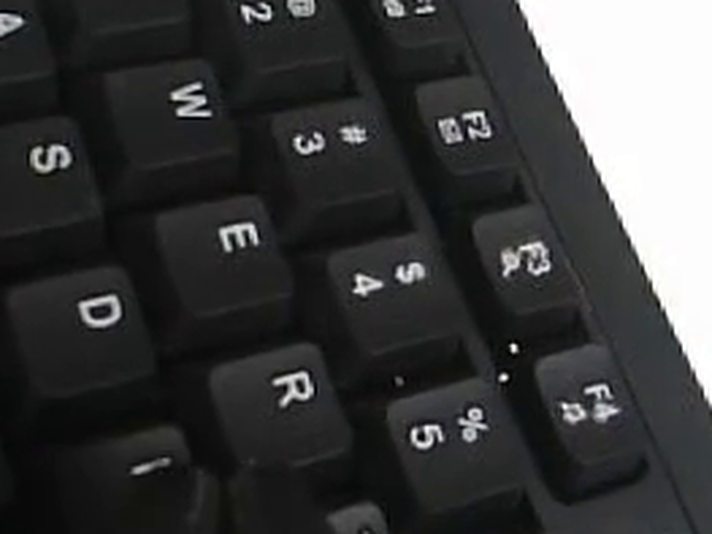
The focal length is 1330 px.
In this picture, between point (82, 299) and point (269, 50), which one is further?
point (269, 50)

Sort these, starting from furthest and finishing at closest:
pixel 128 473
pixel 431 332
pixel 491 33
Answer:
pixel 491 33
pixel 431 332
pixel 128 473

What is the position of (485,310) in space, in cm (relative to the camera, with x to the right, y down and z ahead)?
(1.6, 0.5, 16.4)

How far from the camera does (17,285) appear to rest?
0.14 metres

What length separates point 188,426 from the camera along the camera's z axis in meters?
0.14

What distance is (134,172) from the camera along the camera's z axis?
15.2 centimetres

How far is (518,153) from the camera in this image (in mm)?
175

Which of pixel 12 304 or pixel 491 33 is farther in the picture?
pixel 491 33

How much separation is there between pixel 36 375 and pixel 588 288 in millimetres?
72

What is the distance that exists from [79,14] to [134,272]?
3.3cm

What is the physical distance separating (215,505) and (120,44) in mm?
72

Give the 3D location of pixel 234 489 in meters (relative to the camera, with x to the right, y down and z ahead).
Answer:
(-0.010, 0.018, 0.110)

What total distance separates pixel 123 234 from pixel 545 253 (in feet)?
0.17

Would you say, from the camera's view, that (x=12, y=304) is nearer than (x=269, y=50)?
Yes

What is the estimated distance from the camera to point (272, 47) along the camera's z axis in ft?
0.54

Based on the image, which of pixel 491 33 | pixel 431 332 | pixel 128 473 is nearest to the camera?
pixel 128 473

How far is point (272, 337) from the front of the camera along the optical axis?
0.15m

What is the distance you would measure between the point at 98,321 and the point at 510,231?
5.4cm

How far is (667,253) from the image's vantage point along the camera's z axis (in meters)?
0.21

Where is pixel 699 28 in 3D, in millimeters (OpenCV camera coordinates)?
(57, -40, 233)

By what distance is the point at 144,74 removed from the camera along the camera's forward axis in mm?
157

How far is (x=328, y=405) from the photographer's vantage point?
0.15 meters

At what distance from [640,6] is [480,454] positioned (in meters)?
0.10
